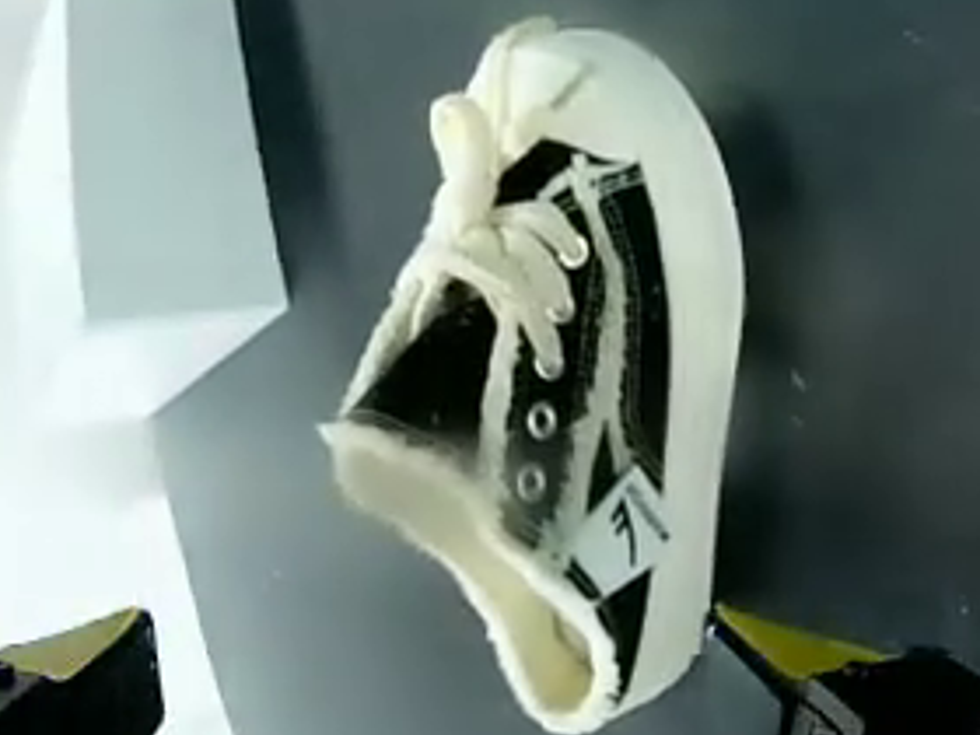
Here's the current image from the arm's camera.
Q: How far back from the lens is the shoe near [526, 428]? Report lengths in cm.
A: 20.9 centimeters
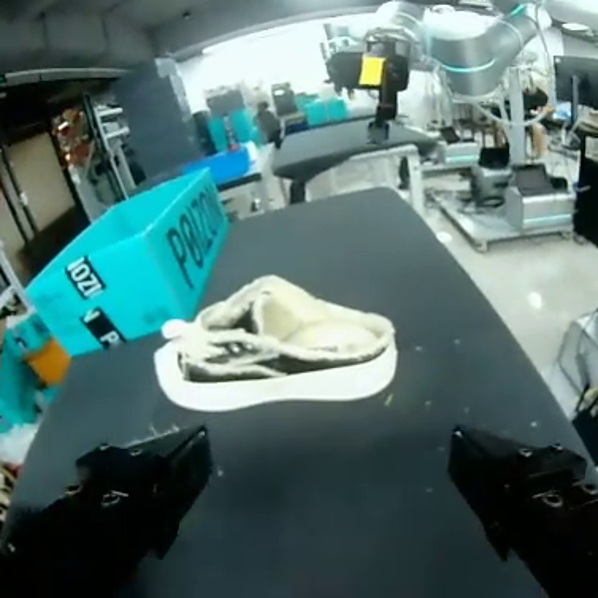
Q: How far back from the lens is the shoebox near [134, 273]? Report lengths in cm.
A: 41.0 centimeters
